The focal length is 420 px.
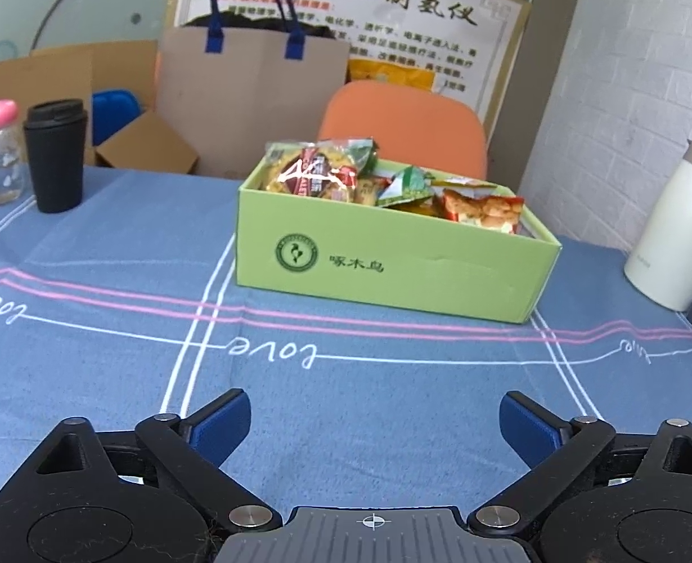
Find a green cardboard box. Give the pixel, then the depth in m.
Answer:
(399, 267), 0.357 m

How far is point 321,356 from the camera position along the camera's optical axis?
311 mm

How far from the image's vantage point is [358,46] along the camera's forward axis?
1012 millimetres

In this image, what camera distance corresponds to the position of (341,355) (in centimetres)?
31.6

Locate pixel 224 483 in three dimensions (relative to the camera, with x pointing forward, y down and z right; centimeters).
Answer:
(7.1, 3.8, -2.4)

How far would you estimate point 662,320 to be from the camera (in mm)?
458

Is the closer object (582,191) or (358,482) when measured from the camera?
(358,482)

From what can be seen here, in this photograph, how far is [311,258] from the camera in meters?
0.35

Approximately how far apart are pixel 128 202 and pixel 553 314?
516 millimetres

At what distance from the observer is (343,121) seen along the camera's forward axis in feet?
2.60

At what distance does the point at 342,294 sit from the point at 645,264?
0.47 meters

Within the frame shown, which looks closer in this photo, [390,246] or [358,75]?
[390,246]

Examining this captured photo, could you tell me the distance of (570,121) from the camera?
943 millimetres

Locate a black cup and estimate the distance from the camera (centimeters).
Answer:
(55, 154), 38.4 centimeters

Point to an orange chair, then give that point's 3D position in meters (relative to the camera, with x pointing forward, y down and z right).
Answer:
(404,126), at (0.809, -0.315, 0.115)

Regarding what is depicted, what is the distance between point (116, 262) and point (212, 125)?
0.60 meters

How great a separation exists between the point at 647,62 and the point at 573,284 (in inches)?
23.94

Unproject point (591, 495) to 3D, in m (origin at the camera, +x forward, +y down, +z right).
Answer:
(0.058, 0.038, 0.043)

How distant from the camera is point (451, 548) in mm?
51

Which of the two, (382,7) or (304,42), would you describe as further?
(382,7)
